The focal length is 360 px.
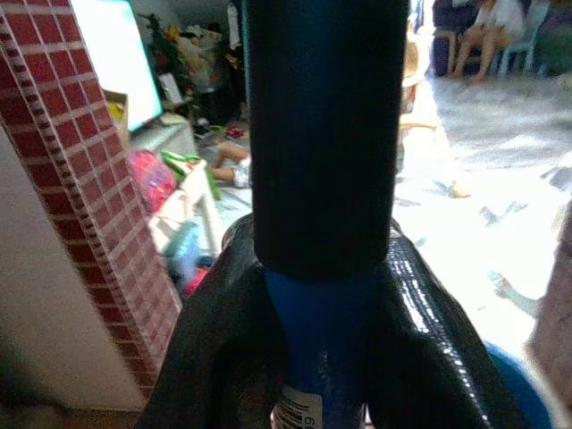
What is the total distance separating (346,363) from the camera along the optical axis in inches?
2.59

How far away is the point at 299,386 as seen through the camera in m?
0.068

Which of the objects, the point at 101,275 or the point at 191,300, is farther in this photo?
the point at 101,275

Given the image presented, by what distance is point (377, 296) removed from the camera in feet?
0.209

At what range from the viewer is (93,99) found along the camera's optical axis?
64.5 cm

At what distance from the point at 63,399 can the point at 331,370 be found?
1080mm

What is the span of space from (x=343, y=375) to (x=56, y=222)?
26.77 inches

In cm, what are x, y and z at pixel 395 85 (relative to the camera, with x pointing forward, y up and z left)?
(6.1, 2.1, -1.8)

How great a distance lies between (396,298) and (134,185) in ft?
2.535

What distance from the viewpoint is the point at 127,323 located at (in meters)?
0.716

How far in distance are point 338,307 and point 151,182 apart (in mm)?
961

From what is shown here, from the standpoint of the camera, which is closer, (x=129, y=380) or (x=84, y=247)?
(x=84, y=247)

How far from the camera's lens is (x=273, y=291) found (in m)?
0.061

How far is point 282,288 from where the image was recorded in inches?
2.38

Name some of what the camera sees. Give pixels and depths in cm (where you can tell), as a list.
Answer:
- blue pole [323,339]: 6.2 cm
- black grip [323,134]

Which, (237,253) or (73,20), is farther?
(73,20)

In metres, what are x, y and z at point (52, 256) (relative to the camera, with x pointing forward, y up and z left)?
(0.662, -0.084, 0.428)

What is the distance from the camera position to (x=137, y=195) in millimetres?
763
